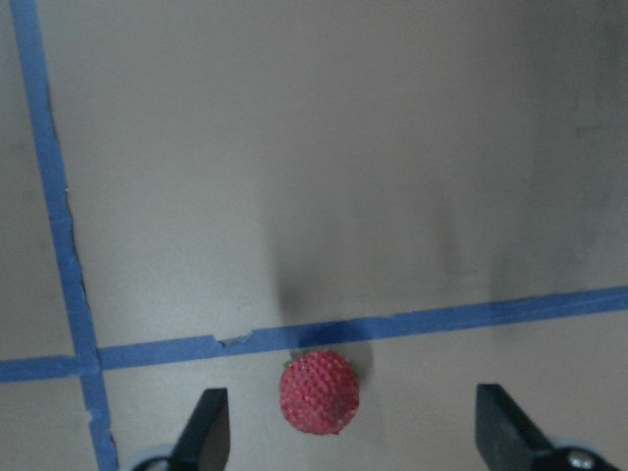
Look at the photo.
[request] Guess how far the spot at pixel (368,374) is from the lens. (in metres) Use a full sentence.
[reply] From where the picture was taken, the spot at pixel (368,374) is about 0.189 m away.
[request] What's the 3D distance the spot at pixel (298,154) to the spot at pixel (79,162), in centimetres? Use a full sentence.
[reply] The direct distance between the spot at pixel (298,154) and the spot at pixel (79,162) works out to 8.7 cm.
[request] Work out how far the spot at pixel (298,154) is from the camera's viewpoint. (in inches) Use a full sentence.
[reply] The z-distance from the camera to the spot at pixel (298,154) is 7.0 in.
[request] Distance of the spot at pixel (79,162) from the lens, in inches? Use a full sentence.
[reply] Seen from the camera, the spot at pixel (79,162) lies at a depth of 7.1 in.
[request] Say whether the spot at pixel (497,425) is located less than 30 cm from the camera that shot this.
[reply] Yes
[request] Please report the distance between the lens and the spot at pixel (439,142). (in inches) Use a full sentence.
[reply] The spot at pixel (439,142) has a depth from the camera of 7.0 in.
